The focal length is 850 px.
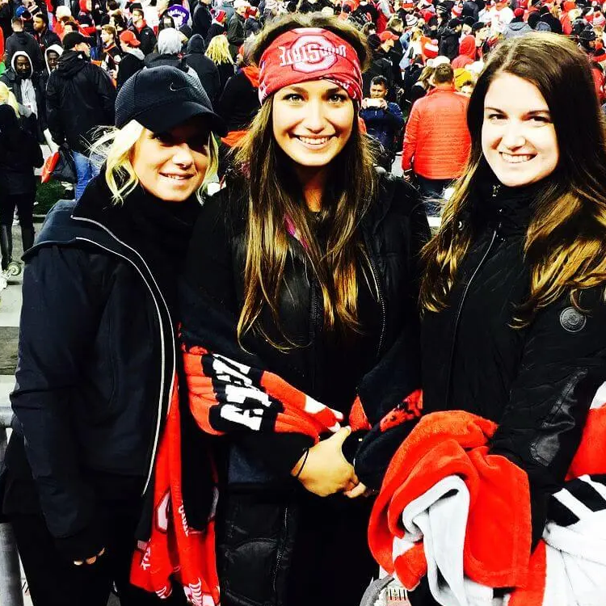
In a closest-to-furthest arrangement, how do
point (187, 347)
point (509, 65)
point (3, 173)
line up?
point (509, 65) → point (187, 347) → point (3, 173)

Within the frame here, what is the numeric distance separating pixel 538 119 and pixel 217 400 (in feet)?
2.98

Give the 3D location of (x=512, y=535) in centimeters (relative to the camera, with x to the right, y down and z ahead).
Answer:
(36, 40, 146)

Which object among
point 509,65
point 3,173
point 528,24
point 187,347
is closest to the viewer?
point 509,65

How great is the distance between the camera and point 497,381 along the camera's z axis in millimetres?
1661

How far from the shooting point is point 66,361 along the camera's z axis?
1891mm

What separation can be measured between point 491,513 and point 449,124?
573 centimetres

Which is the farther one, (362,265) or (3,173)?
(3,173)

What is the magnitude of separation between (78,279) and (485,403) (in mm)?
909

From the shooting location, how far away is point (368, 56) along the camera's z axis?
6.82 ft

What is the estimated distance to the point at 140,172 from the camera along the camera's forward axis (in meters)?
2.01

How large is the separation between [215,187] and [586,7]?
13769mm

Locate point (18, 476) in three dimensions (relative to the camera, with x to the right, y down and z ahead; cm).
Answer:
(-67, 41, 204)

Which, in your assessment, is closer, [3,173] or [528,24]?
[3,173]

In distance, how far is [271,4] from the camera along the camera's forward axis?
16.4 m

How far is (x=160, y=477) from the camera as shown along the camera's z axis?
201cm

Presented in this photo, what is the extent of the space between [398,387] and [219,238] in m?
0.53

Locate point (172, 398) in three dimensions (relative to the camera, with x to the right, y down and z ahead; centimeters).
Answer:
(-30, 22, 198)

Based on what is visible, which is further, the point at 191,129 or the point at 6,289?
the point at 6,289

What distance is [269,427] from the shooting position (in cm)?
188

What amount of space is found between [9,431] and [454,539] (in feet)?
7.02

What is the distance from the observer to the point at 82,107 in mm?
7667

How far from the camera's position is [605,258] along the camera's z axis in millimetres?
1593
